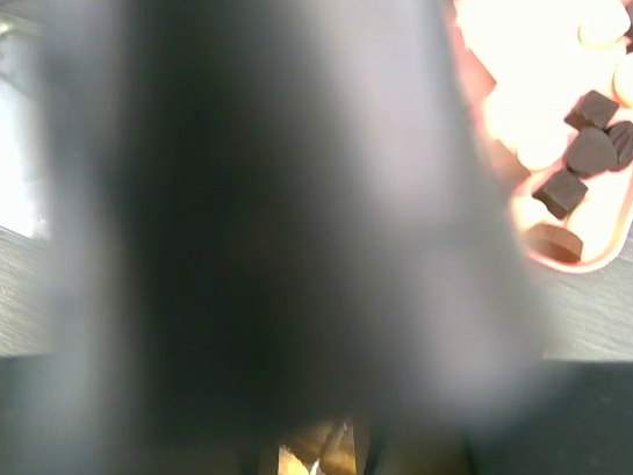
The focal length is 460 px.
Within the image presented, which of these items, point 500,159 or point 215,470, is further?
point 500,159

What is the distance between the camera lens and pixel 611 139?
1.001ft

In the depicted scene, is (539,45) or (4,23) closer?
(539,45)

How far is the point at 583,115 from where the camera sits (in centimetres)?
31.4

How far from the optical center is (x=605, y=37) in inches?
12.68

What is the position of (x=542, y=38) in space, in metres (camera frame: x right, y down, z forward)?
(0.174, -0.153, 0.344)

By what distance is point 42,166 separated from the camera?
1.298 feet

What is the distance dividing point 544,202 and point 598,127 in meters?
0.066

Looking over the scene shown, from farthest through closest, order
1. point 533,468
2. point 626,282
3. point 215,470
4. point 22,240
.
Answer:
point 22,240 > point 626,282 > point 215,470 > point 533,468

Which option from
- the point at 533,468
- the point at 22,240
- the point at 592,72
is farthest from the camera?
the point at 22,240

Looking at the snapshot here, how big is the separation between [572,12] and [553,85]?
0.064 metres

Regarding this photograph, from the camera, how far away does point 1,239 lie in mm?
386

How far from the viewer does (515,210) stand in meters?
0.304

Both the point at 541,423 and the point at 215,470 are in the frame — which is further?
the point at 215,470

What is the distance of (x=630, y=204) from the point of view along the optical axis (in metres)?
0.302

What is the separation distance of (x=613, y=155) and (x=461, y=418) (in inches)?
13.26

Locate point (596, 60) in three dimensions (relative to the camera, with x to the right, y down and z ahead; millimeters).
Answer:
(209, -132, 332)

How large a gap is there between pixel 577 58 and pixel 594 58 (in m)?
0.011

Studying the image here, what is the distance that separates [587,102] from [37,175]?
1.447 ft

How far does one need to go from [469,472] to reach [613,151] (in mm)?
342

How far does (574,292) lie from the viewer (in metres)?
0.300

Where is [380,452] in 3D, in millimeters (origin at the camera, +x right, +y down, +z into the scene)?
(8, 28, 58)

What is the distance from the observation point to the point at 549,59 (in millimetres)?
339
